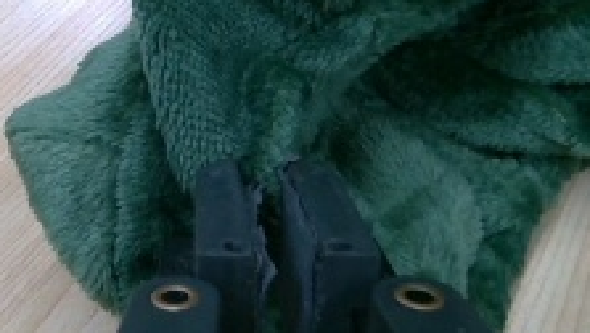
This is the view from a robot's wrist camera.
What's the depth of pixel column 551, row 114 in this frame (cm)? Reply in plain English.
The camera sees pixel column 551, row 114 at a depth of 13.1 cm.
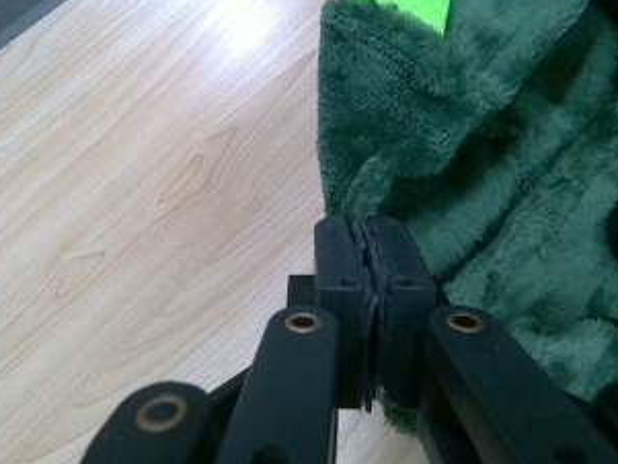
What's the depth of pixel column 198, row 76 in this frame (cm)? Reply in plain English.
The camera sees pixel column 198, row 76 at a depth of 27.7 cm.
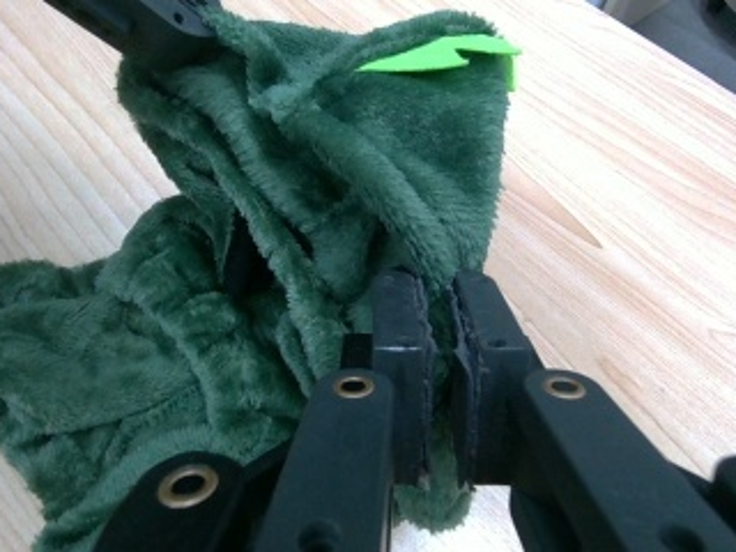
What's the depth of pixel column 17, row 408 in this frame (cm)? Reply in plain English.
The camera sees pixel column 17, row 408 at a depth of 16.1 cm.
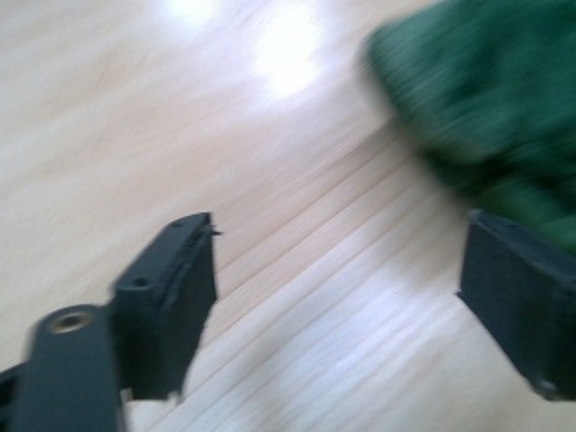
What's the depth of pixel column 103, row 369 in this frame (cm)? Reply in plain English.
The camera sees pixel column 103, row 369 at a depth of 5.5 cm.
